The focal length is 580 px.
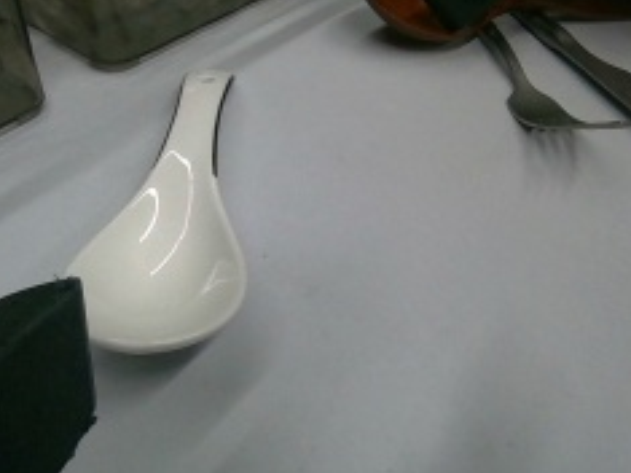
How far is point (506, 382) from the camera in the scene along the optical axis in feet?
0.49

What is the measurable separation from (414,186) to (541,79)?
3.90 inches

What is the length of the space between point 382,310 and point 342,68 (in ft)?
0.40

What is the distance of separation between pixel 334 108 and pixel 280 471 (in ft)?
0.45

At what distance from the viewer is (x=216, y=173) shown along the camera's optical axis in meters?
0.17

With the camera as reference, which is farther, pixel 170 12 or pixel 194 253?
pixel 170 12

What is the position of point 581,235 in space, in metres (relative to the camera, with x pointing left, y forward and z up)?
(-0.087, 0.190, 0.000)

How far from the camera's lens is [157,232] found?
15.5 cm

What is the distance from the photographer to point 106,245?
0.15 m

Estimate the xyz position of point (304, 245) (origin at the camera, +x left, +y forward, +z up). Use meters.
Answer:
(0.003, 0.174, -0.003)

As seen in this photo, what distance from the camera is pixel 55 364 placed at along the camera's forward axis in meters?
0.07

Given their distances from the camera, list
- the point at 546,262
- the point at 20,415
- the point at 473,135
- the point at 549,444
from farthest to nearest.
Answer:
the point at 473,135 → the point at 546,262 → the point at 549,444 → the point at 20,415

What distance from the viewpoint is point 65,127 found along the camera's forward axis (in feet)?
0.65

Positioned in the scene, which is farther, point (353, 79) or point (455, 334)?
point (353, 79)

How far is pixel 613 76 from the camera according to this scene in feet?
0.83

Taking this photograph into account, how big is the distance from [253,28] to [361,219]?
0.382ft

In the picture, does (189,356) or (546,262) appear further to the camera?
(546,262)

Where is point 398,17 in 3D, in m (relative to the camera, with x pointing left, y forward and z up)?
(-0.035, 0.247, 0.091)

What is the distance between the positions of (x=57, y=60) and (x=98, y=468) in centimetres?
16.0

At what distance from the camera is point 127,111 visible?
20.7 centimetres

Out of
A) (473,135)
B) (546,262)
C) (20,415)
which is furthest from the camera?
(473,135)

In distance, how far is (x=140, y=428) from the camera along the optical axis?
0.428 ft

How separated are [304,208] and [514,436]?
89 mm
